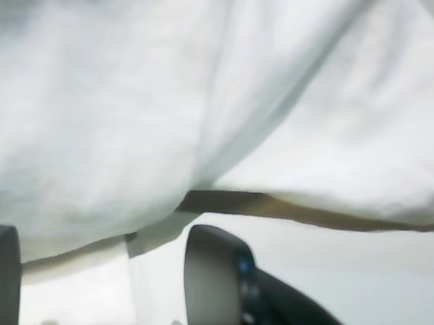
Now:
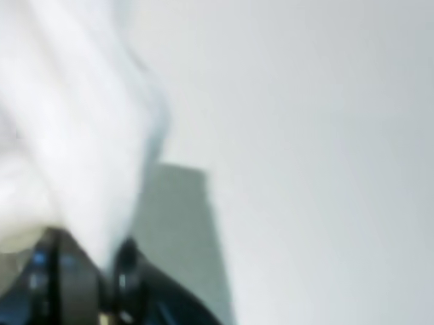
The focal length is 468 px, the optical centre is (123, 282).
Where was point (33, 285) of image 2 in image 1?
on the gripper
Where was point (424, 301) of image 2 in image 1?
out of view
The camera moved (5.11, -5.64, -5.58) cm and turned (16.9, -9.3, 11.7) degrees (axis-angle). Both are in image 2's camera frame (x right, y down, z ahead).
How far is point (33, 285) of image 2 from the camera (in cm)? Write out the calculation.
In image 1: it moves with the camera, so can't triangulate
Depth by eye ≈ 9.6 cm
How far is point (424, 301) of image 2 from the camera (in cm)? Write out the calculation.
In image 1: out of view, so can't triangulate
Depth by eye ≈ 23.2 cm
